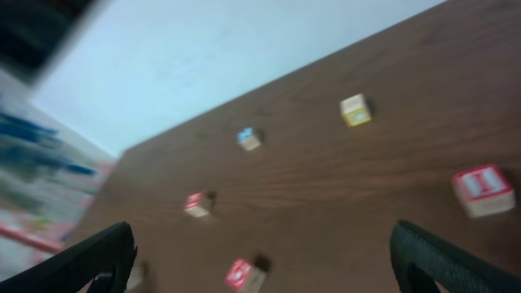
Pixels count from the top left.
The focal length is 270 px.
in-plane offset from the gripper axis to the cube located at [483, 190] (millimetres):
right by 189 / down by 54
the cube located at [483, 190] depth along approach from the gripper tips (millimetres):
114
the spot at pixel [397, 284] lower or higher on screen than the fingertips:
lower
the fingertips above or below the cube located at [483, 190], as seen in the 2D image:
below
